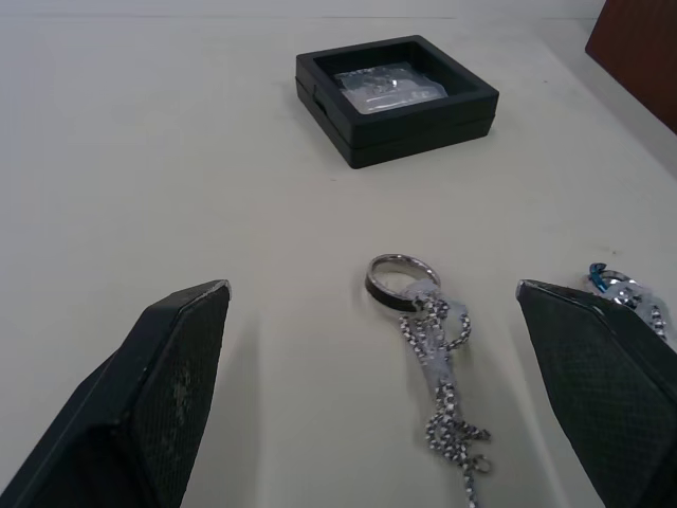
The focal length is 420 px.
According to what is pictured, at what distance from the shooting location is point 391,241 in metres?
0.140

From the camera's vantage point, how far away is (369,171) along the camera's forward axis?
0.168 metres

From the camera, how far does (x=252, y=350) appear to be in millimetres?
111

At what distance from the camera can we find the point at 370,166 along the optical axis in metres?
0.171

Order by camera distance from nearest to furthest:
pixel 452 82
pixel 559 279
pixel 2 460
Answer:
pixel 2 460
pixel 559 279
pixel 452 82

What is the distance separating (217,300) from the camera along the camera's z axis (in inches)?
3.51

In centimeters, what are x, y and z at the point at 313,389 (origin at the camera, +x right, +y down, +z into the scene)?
(-0.7, 3.4, 10.4)

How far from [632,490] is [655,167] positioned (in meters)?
0.158

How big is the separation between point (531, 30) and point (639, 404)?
28.3cm

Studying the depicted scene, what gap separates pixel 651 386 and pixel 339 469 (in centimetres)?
6.2

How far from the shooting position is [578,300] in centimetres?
7.8

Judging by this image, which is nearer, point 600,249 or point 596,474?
point 596,474

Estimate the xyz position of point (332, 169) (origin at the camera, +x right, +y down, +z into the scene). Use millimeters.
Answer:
(-3, -34, 169)

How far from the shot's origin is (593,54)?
0.770ft

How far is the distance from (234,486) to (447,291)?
0.077 metres

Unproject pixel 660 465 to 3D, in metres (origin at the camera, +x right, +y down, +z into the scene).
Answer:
(0.045, 0.030, 0.058)

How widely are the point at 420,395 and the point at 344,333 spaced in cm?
2.6

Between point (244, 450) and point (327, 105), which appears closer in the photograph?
point (244, 450)

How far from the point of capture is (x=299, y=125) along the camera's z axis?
0.627 ft

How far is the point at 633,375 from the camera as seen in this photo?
62mm

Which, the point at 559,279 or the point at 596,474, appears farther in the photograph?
the point at 559,279

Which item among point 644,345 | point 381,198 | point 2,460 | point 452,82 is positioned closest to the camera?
point 644,345

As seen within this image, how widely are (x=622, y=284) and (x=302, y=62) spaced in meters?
0.157
